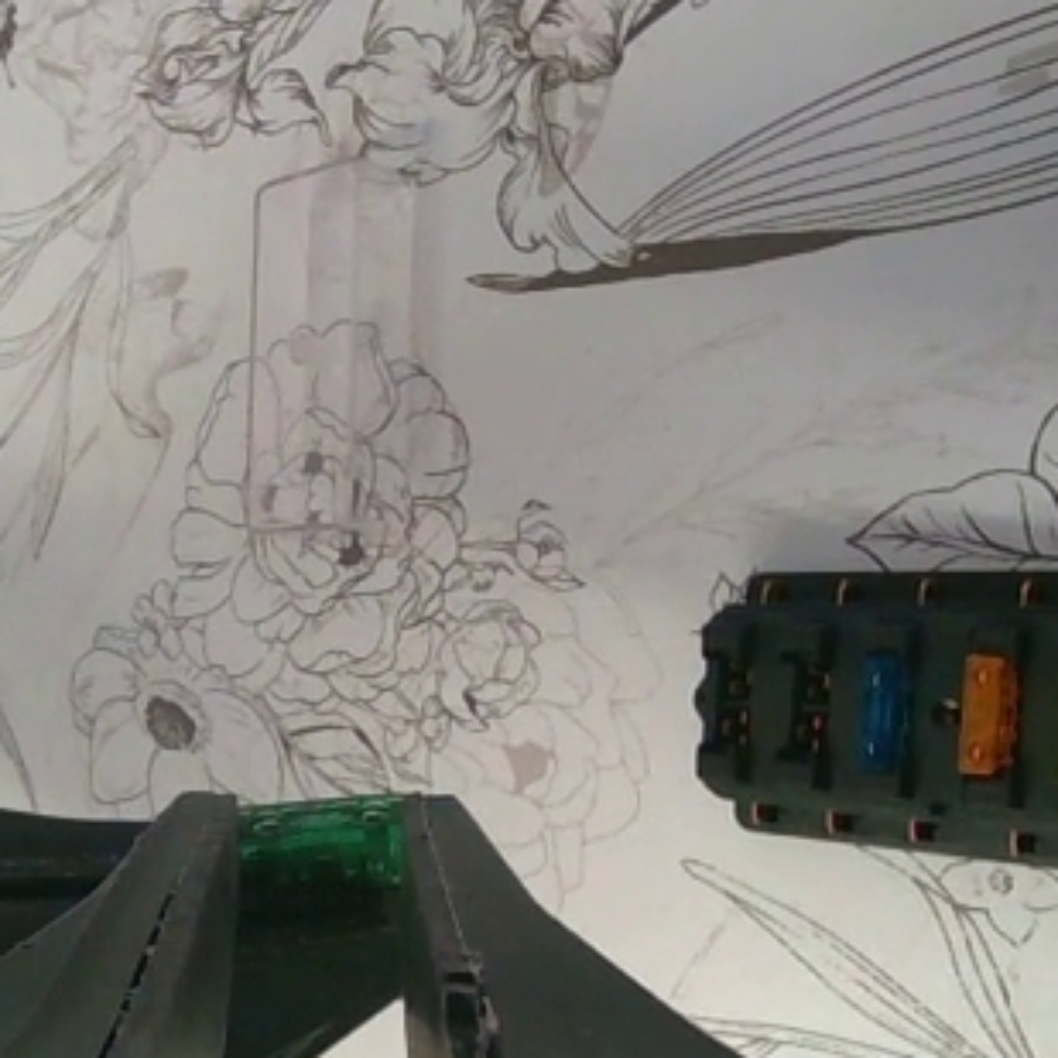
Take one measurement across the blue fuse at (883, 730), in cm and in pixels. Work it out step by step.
True size ≈ 2.0 cm
Edge pixels: (883, 655), (883, 772)
Size in pixels = 772 - 655 = 117 px
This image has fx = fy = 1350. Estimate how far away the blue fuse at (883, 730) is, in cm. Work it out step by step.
Depth = focal length · true size / size in pixels = 1350 · 2.0 / 117 = 23.1 cm
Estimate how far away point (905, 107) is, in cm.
26.2
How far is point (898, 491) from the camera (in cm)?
26.1
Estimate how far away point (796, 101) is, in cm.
27.7
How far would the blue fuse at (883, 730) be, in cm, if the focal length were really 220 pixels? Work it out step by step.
Depth = focal length · true size / size in pixels = 220 · 2.0 / 117 = 3.8 cm
